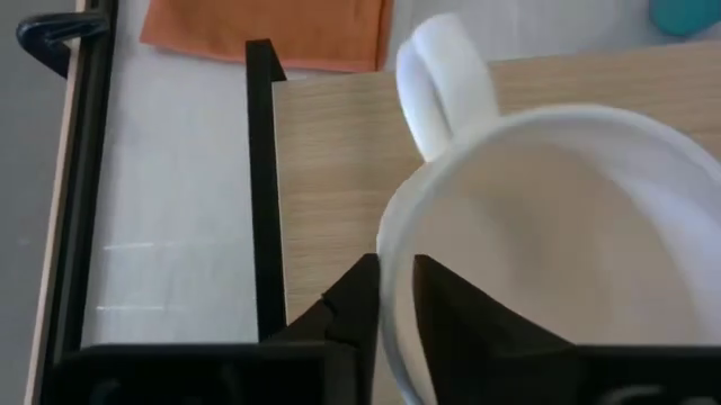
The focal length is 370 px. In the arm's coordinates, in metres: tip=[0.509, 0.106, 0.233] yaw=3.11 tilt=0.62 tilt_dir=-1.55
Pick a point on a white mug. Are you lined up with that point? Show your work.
White mug: pixel (559, 200)
Going straight down, the gripper lands at: (397, 269)
Offset right in the picture ≈ 0.061 m
Offset up in the picture ≈ 0.026 m
Picture right, in the arm's axes = (cos(yaw), sin(yaw)) = (cos(3.11), sin(3.11)) = (-1.000, 0.032)
Picture up, in the arm's axes = (-sin(yaw), cos(yaw)) = (-0.032, -1.000)
Move = offset right · picture right + offset up · picture up = 0.061 · (-1.000, 0.032) + 0.026 · (-0.032, -1.000) = (-0.062, -0.024) m
Target = tip + move = (0.509, 0.106) + (-0.062, -0.024) = (0.447, 0.082) m
Distance to move = √((-0.062)² + (-0.024)²) = 0.066 m
Lined up (within 0.02 m)? 0.066 ≥ 0.02, so no
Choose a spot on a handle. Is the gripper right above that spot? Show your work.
Handle: pixel (446, 93)
Going straight down, the gripper lands at: (397, 269)
Offset right in the picture ≈ 0.016 m
Offset up in the picture ≈ 0.052 m
Picture right, in the arm's axes = (cos(yaw), sin(yaw)) = (cos(3.11), sin(3.11)) = (-1.000, 0.032)
Picture up, in the arm's axes = (-sin(yaw), cos(yaw)) = (-0.032, -1.000)
Move = offset right · picture right + offset up · picture up = 0.016 · (-1.000, 0.032) + 0.052 · (-0.032, -1.000) = (-0.018, -0.051) m
Target = tip + move = (0.509, 0.106) + (-0.018, -0.051) = (0.491, 0.055) m
Distance to move = √((-0.018)² + (-0.051)²) = 0.054 m
Lined up (within 0.02 m)? 0.054 ≥ 0.02, so no
